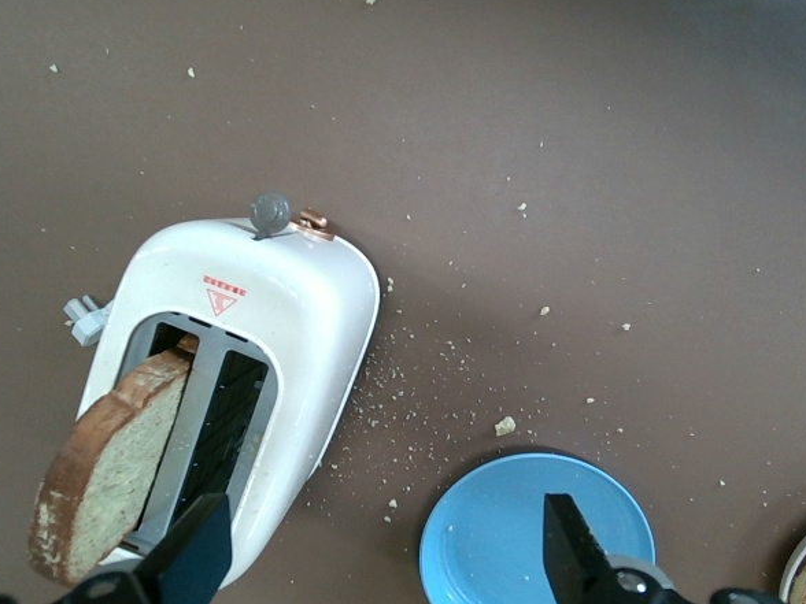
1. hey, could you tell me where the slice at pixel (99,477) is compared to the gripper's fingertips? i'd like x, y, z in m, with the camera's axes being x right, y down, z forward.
(-0.138, 0.017, 0.077)
